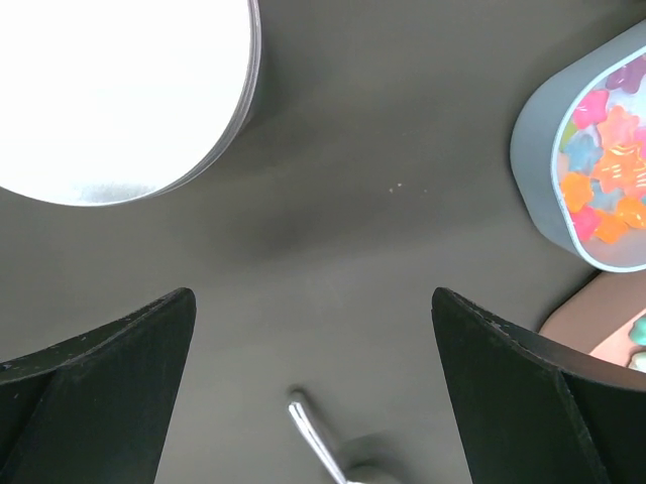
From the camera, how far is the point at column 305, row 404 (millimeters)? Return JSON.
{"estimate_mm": 250}
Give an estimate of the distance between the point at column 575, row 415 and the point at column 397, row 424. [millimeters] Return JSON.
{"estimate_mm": 218}
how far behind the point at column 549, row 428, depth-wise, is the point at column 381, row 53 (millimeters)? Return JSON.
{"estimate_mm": 112}
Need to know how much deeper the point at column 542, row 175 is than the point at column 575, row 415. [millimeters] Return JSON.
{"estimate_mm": 113}
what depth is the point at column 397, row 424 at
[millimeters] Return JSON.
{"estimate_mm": 265}
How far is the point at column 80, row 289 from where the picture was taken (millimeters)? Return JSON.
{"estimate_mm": 210}
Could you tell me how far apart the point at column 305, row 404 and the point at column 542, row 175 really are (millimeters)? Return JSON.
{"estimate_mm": 187}
